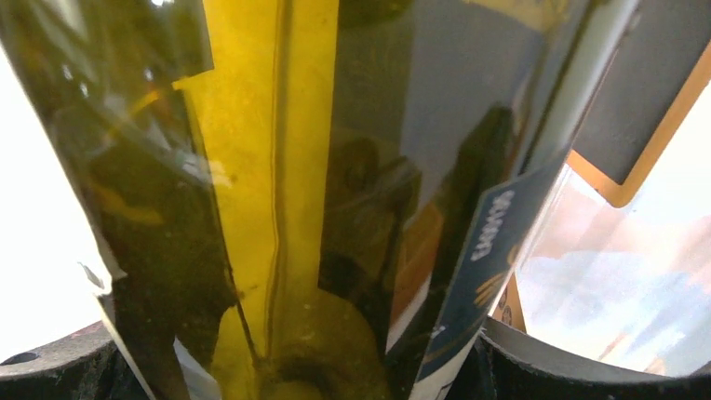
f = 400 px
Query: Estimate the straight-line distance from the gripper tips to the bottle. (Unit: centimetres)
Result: 10cm
